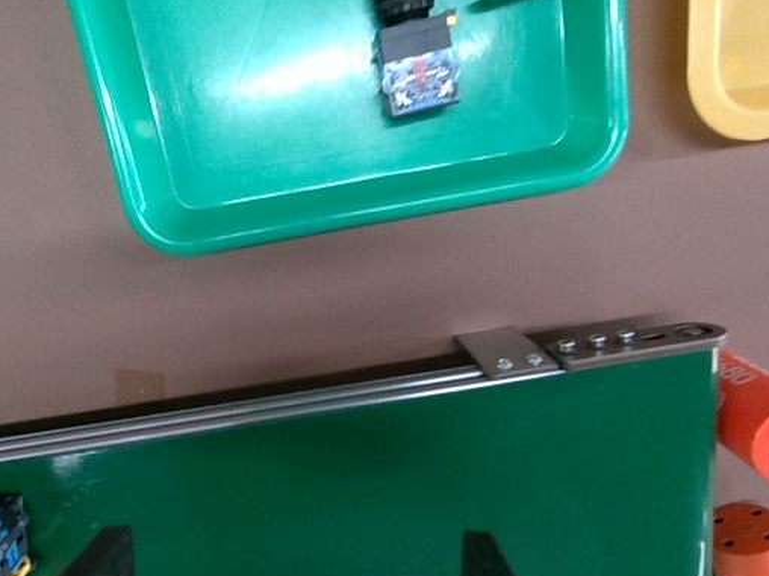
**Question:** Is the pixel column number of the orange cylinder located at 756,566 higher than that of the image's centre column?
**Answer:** yes

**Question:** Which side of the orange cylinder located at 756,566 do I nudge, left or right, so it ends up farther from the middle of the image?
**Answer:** left

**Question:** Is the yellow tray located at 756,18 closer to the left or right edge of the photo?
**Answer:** right

